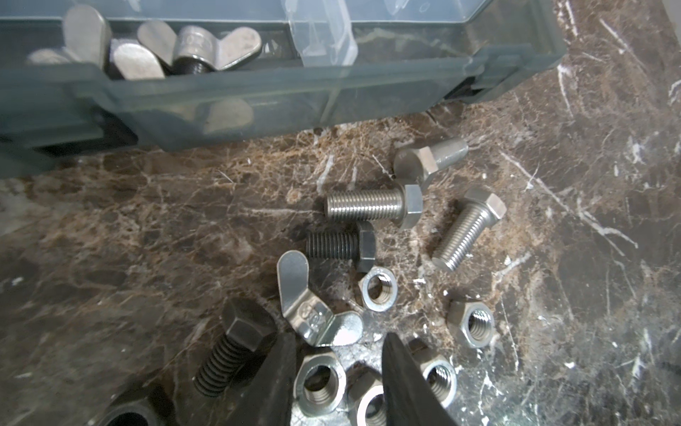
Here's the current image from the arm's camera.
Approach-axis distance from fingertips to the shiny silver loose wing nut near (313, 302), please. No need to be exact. ~2 cm
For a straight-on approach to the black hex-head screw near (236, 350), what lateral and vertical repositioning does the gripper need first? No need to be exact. 4 cm left / 0 cm down
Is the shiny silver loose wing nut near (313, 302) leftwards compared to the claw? yes
